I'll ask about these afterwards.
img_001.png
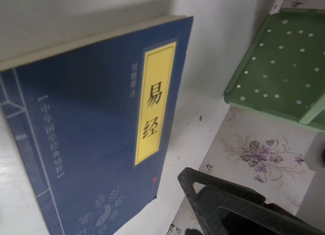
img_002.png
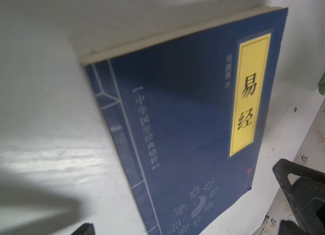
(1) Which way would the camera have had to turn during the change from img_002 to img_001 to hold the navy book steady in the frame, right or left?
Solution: left
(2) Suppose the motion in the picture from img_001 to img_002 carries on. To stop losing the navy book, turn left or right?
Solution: right
